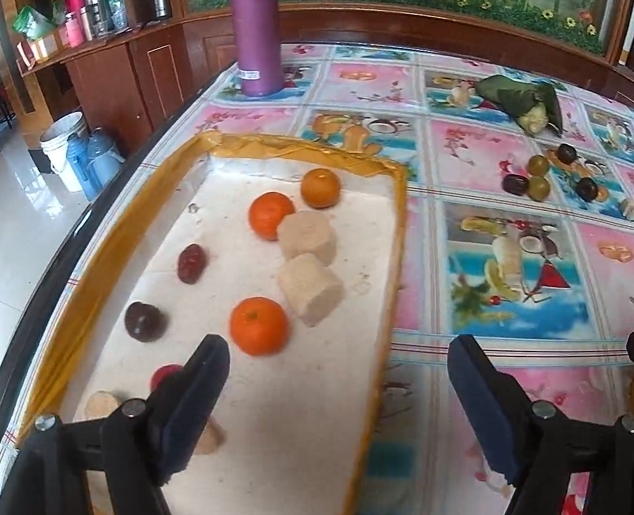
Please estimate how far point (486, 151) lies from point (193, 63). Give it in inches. The distance separating point (486, 151) and point (193, 63) is roughly 52.6 inches.
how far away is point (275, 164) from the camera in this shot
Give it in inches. From where the picture was taken, point (275, 164) is about 11.2 inches away.
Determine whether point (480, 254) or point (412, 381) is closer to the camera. Between point (480, 254) and point (412, 381), the one more in the foreground is point (412, 381).
